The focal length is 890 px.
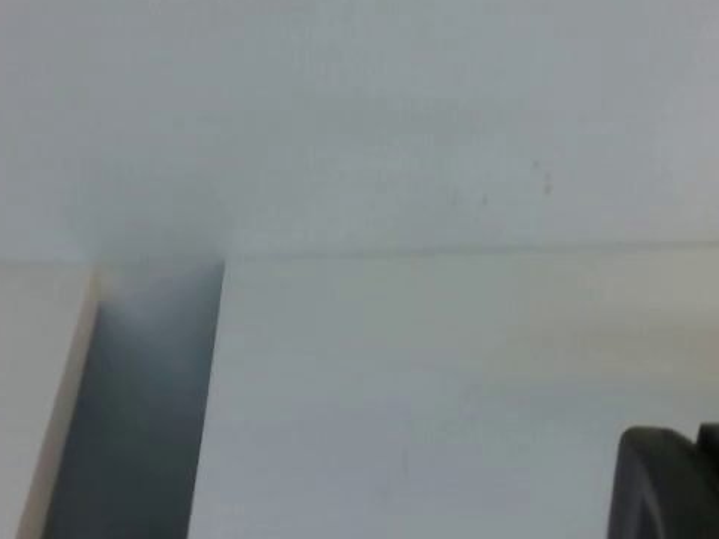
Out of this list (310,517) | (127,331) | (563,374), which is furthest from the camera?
(127,331)

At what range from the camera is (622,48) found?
0.534 meters

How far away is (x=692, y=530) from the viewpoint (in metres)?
0.089

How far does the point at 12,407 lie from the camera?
52.3cm

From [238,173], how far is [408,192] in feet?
0.366

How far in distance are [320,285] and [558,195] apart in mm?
171

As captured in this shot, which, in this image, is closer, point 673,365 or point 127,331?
point 673,365

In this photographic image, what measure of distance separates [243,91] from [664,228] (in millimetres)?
295

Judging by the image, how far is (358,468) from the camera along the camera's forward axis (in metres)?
0.469

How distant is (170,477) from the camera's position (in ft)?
2.358

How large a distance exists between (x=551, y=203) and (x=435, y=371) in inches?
5.80

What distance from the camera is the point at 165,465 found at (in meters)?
0.713

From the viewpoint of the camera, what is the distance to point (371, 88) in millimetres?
537

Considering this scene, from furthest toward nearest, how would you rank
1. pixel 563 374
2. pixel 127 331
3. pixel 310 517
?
pixel 127 331 → pixel 563 374 → pixel 310 517

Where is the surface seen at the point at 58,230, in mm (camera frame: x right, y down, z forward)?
(-201, -26, 593)

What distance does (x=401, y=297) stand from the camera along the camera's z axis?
59.8 cm

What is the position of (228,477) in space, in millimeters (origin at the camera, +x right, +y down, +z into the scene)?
(-68, 108, 464)

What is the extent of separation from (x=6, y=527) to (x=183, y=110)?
0.831ft

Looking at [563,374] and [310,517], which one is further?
[563,374]

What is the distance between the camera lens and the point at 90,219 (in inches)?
23.21

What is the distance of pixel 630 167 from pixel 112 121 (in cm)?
32.9

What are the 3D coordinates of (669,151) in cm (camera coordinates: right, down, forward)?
(19.8, -7.6, 57.7)
